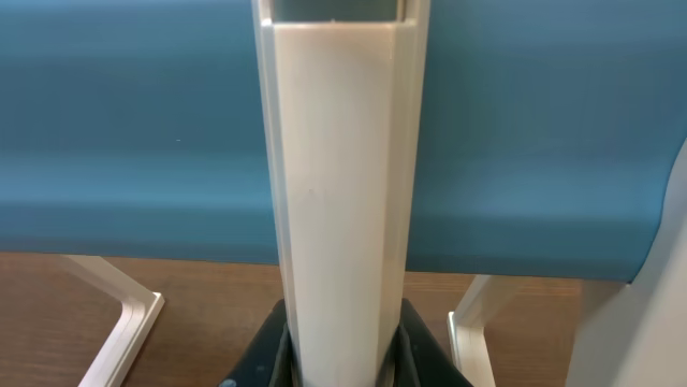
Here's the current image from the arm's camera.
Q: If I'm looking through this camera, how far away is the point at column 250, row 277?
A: roughly 14.2 inches
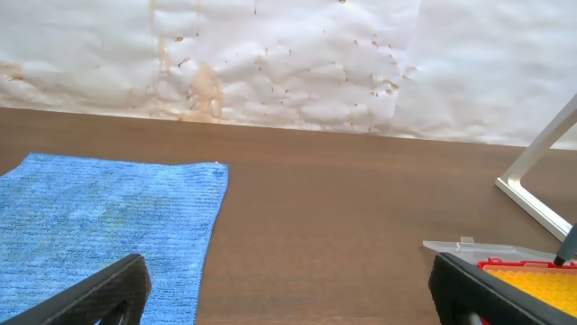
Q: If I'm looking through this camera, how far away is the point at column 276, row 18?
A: roughly 20.9 inches
